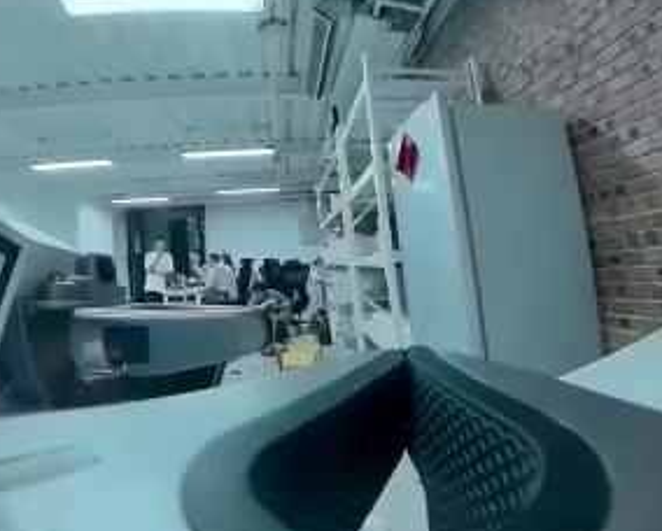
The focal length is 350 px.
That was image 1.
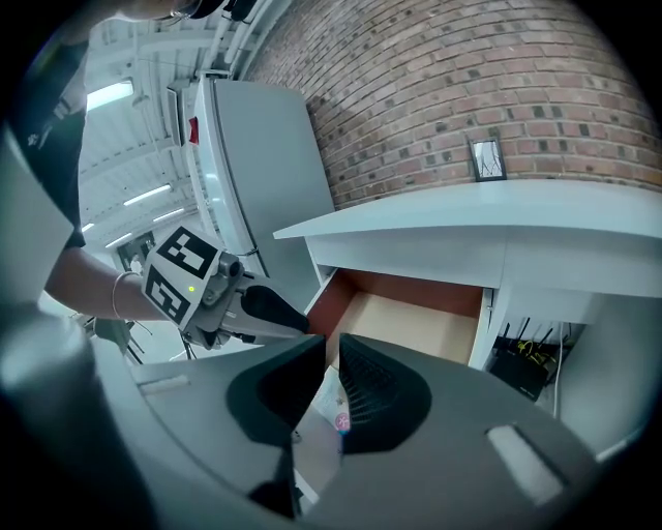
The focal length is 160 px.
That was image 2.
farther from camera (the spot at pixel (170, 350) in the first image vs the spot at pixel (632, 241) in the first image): The spot at pixel (632, 241) in the first image
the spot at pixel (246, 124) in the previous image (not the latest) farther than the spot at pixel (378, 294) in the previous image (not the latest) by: 1.43 metres
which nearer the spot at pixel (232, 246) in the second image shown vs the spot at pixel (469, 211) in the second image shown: The spot at pixel (469, 211) in the second image shown
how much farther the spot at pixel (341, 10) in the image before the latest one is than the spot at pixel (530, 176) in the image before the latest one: 0.98 metres
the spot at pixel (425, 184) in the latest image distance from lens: 0.55 metres
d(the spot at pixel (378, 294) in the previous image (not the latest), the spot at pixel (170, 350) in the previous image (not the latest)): 2.39 metres
